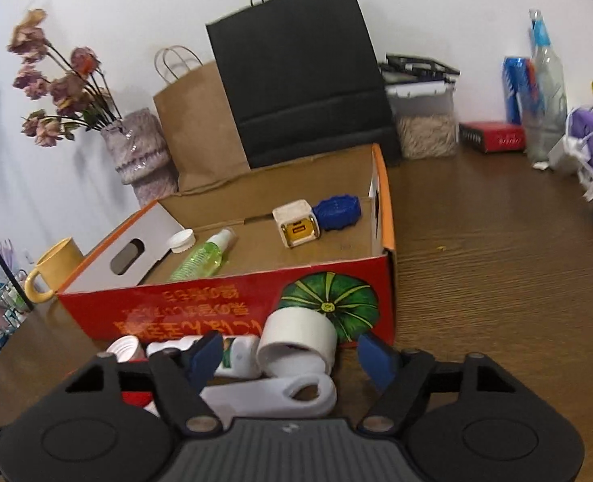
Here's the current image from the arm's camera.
<question>Which is further into the scene, pixel (513,320) or pixel (166,213)?</question>
<answer>pixel (166,213)</answer>
<question>Verify: pixel (172,55) has smaller depth from the camera than pixel (262,393). Return a boolean.</question>
<answer>false</answer>
<question>Looking at this photo, what's the depth of pixel (441,109) in centimetres?</question>
<answer>41 cm</answer>
<question>please estimate depth for pixel (320,18)
(in centimetres)</question>
<answer>36 cm</answer>
<question>Depth reading at pixel (253,259) in centimetres?</question>
<answer>32 cm</answer>
<question>Estimate the true distance between pixel (320,18) and pixel (166,213). (in centimetres)</question>
<answer>38 cm</answer>
